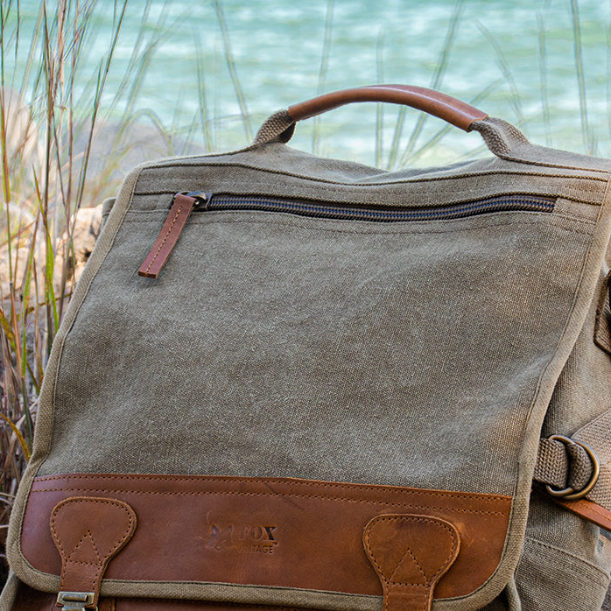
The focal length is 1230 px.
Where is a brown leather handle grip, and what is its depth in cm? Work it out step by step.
Location: (395, 96)
Edges: (293, 105), (488, 115)
Size in pixels = sqrt((488 - 293)**2 + (115 - 105)**2) = 195 px
Real size ~ 13.8 cm
Distance = focal length * real size / size in pixels = 1230 * 13.8 / 195 = 87.0 cm
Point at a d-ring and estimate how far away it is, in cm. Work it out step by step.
Location: (589, 484)
Edges: (571, 502), (580, 442)
Size in pixels = sqrt((580 - 571)**2 + (502 - 442)**2) = 61 px
Real size ~ 3.5 cm
Distance = focal length * real size / size in pixels = 1230 * 3.5 / 61 = 70.6 cm
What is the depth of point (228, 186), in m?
0.87
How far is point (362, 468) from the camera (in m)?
0.72
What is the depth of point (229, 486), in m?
0.73
